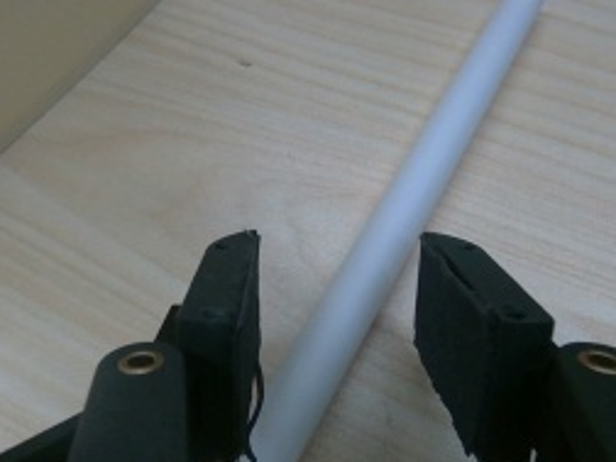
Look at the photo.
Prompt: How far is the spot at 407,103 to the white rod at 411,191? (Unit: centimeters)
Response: Roughly 3.9 centimeters.

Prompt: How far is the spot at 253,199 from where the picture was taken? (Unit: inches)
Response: Estimated at 5.3 inches.

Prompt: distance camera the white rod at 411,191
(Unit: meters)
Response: Depth: 0.124 meters.

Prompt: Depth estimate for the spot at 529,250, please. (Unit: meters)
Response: Estimated at 0.128 meters.

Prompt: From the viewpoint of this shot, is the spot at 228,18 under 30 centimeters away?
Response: yes

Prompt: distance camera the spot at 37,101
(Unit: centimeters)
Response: I'd estimate 14.6 centimeters.

